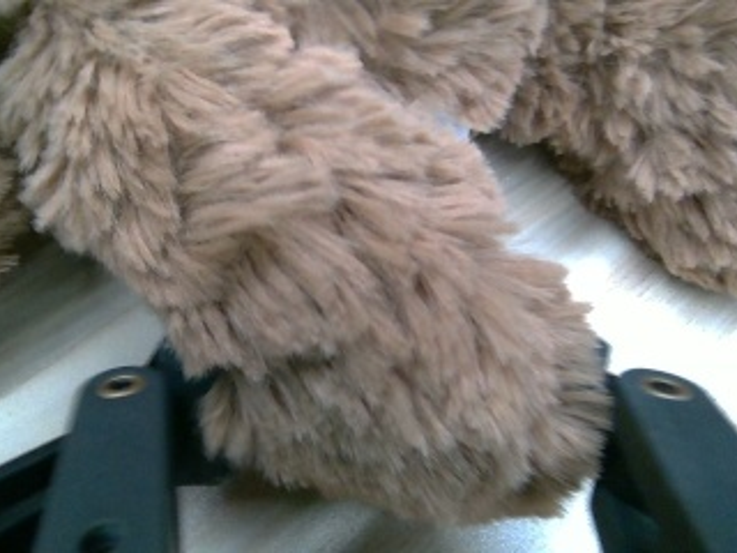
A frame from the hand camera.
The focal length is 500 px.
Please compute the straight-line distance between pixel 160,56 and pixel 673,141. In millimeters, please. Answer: about 102 mm
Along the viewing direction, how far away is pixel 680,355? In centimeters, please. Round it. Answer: about 12 cm
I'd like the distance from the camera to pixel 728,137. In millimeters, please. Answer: about 110 mm
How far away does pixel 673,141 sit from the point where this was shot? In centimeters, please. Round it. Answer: about 11 cm
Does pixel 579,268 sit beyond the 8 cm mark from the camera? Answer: yes
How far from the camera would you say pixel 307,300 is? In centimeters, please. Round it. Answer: about 6 cm
